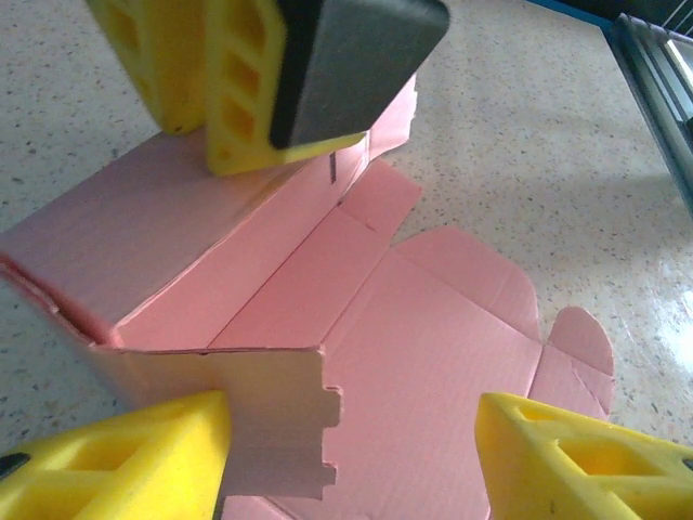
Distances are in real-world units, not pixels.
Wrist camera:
dist pixel (366, 342) to pixel (668, 276) ... 23.6cm
camera range to pixel (251, 86) ... 8.7cm
3D distance between pixel (153, 428) and pixel (149, 118) ... 22.8cm
pixel (149, 118) observed depth ... 25.2cm
larger camera distance pixel (668, 276) or pixel (78, 92) ... Pixel (668, 276)
Euclidean pixel (78, 92)–pixel (251, 86) ... 22.3cm
pixel (153, 428) depth from viewpoint ... 7.3cm
